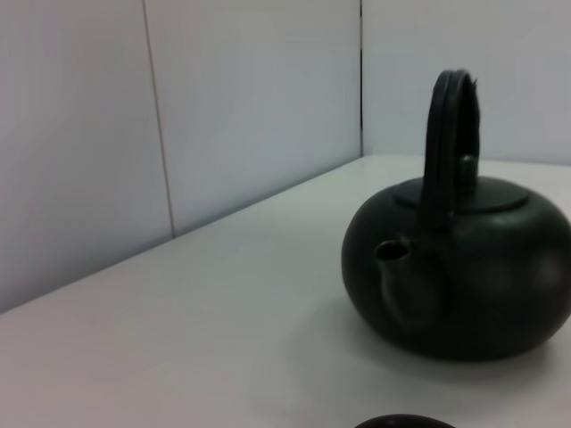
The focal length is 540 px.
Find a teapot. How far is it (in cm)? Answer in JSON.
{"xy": [459, 272], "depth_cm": 26.9}
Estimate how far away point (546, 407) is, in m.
0.265
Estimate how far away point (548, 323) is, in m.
0.282
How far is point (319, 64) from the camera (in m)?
0.743
